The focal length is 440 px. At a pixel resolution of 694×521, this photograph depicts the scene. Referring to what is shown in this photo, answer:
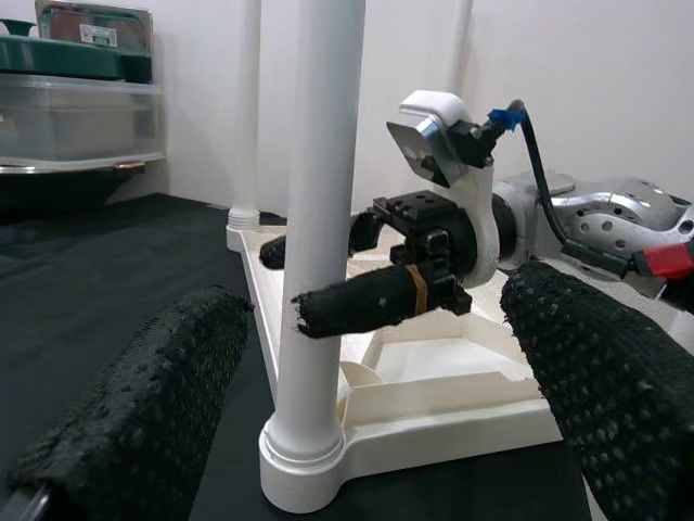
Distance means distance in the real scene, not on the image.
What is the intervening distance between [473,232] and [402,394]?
108mm

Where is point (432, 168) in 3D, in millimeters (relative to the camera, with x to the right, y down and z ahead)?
(43, -47, 230)

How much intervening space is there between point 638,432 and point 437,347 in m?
0.36

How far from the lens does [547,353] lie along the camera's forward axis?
82mm

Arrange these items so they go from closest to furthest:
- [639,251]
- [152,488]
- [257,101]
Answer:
[152,488] → [639,251] → [257,101]

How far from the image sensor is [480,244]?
0.25 m

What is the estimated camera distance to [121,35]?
0.71 metres

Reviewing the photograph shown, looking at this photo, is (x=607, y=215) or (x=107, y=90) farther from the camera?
(x=107, y=90)

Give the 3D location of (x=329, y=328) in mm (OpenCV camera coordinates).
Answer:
(-10, 33, 209)

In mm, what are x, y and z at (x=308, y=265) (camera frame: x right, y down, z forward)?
(-21, 3, 218)

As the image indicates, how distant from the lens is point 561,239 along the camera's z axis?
0.27 meters

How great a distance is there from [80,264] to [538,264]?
1.868 ft

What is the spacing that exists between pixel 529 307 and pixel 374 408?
0.20 meters

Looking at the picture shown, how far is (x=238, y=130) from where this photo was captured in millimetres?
605

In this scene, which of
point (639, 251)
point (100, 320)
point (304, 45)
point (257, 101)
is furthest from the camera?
point (257, 101)

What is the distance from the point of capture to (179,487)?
6.7 centimetres

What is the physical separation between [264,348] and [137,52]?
2.027 ft

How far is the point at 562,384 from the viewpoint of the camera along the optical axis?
0.08 m

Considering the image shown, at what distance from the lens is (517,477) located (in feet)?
0.92

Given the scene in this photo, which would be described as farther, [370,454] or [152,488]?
[370,454]

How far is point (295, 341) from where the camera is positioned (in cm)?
22.1

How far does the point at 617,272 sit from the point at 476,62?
528 millimetres
